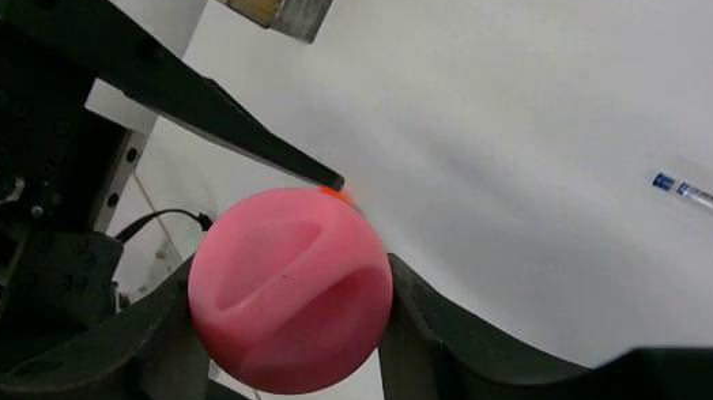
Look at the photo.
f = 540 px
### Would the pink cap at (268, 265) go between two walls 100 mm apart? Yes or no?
yes

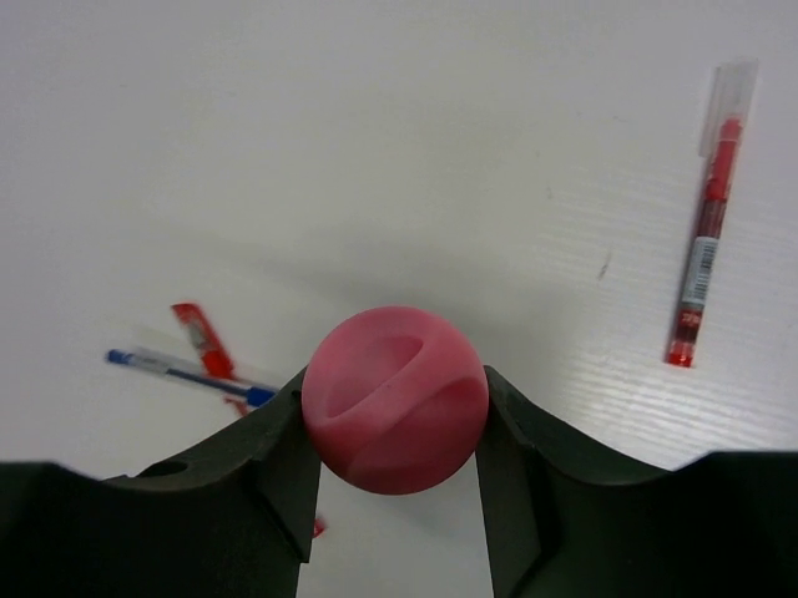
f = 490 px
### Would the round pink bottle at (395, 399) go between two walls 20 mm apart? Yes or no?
no

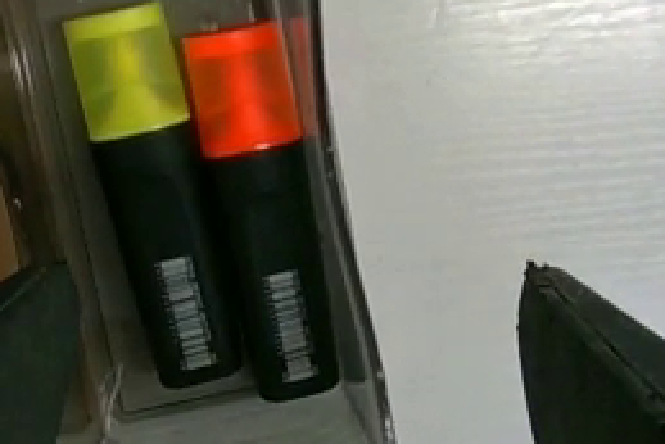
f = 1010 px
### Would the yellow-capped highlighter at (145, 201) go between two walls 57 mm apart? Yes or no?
yes

